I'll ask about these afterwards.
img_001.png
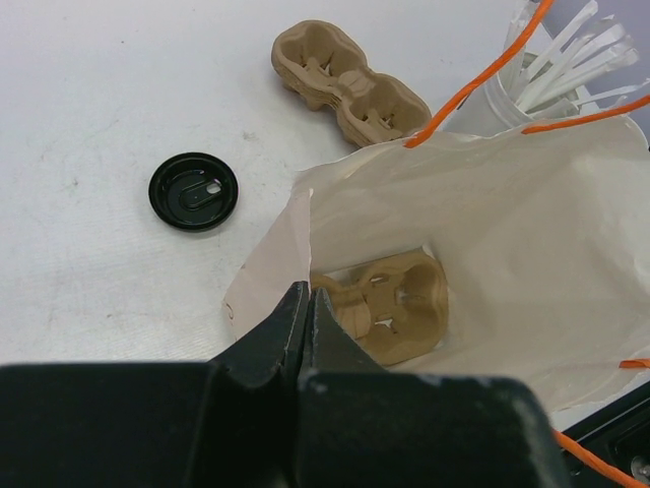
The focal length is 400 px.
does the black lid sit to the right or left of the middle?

left

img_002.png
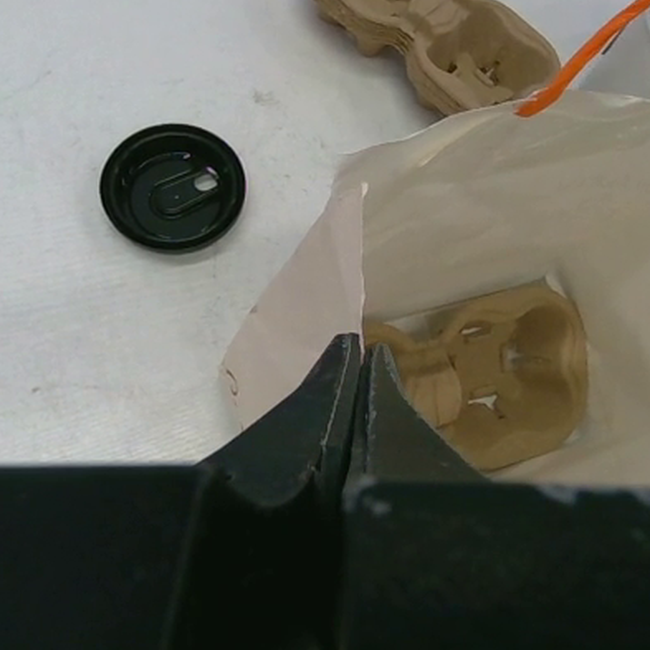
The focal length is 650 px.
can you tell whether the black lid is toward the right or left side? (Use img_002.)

left

